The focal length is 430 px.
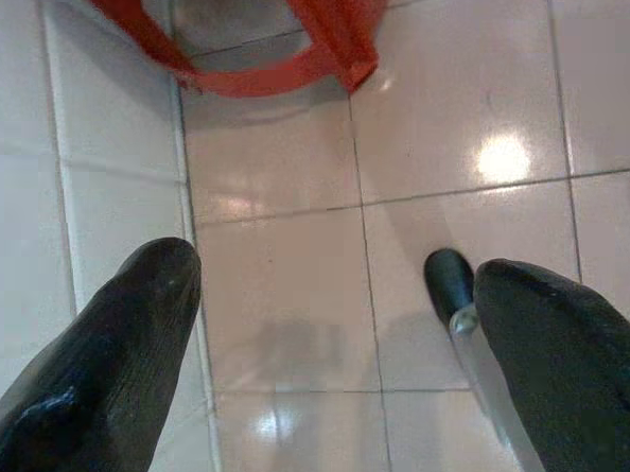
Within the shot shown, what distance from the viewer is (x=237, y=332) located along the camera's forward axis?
2.374ft

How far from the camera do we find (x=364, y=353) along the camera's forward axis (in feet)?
2.186

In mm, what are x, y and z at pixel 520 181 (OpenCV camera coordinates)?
(285, -75, 596)

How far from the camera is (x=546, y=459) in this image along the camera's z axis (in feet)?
0.256

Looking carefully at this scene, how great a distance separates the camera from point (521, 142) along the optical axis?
1.938 ft

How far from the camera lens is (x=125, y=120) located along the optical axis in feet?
1.902

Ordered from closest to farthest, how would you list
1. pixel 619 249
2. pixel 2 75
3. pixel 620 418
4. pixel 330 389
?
pixel 620 418 → pixel 2 75 → pixel 619 249 → pixel 330 389

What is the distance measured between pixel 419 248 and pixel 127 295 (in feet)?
1.939

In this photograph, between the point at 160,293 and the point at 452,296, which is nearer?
the point at 160,293

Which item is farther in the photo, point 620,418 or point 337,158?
point 337,158

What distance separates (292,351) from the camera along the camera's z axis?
0.703 m

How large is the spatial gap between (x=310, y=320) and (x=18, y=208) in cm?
42.6

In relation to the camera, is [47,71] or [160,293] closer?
[160,293]

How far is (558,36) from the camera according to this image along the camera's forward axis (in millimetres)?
574

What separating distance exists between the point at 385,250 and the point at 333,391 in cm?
24.2

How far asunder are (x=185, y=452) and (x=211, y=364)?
0.139 meters

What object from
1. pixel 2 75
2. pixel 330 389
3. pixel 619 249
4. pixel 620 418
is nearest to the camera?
pixel 620 418

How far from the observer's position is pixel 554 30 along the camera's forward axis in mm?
575

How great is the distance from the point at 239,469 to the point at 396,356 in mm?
341

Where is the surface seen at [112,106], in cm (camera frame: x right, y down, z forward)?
(-26.0, -16.7, 55.3)

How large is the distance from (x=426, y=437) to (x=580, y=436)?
0.653 metres

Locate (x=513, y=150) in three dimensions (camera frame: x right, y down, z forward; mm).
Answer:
(275, -119, 595)

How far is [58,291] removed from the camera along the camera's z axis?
457mm
